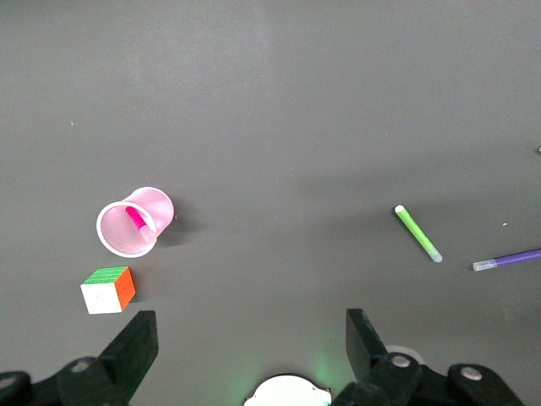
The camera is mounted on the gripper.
Input: Say the depth of the pink cup. No need to be exact. Write numbers in words.
Output: fifty-three centimetres
Input: Say the depth of the pink marker. No need to be exact. Write numbers in words.
Output: forty-nine centimetres
Input: to reach the pink cup do the jaws go right? True or false?
Output: false
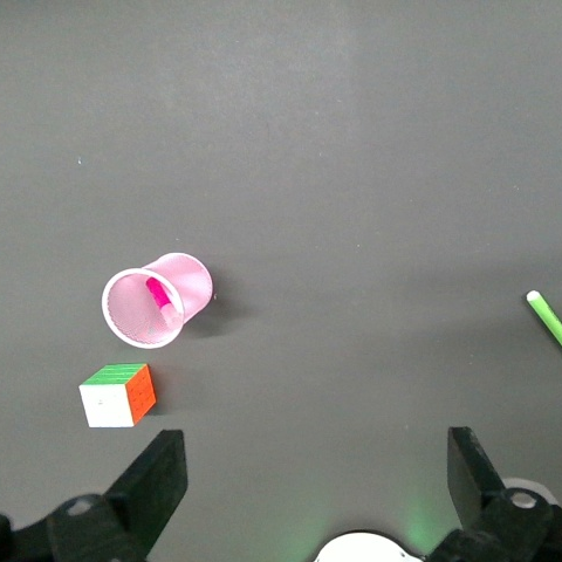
Input: Say the depth of the pink marker located at (172, 319). No need to be exact. Write numbers in words.
Output: fifty-two centimetres
Input: to reach the pink marker located at (172, 319) do the jaws go right? True or false?
Output: false
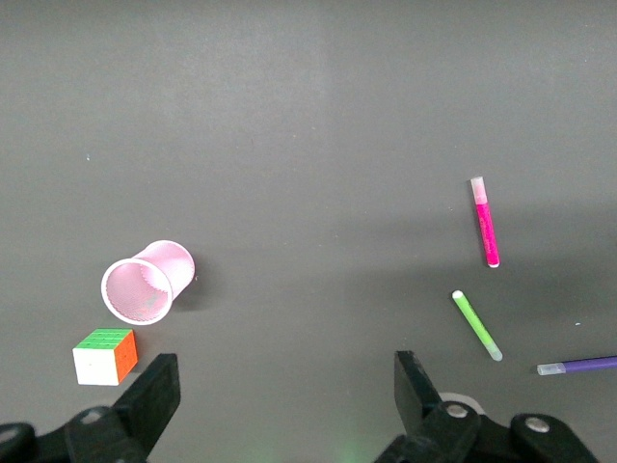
Input: Say the depth of the pink marker. No need to be exact. Write numbers in words.
Output: fifty centimetres
Input: to reach the pink marker do the jaws go right? True or false?
Output: true
